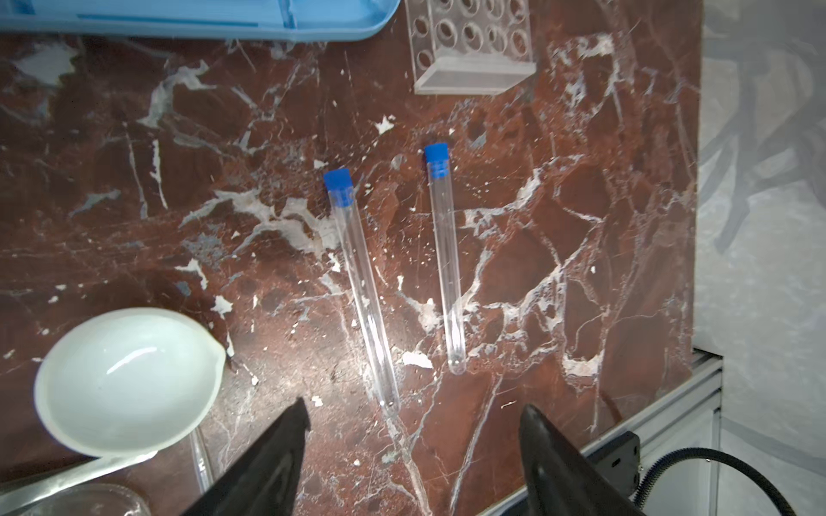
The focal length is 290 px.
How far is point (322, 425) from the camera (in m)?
0.19
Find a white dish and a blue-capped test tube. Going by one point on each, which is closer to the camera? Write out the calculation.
White dish: at (127, 382), depth ≈ 13.9 cm
Blue-capped test tube: at (437, 156), depth ≈ 19.6 cm
Comparison: 13.9 < 19.6
Closer: white dish
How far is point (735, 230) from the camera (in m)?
0.39
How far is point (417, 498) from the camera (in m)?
0.23
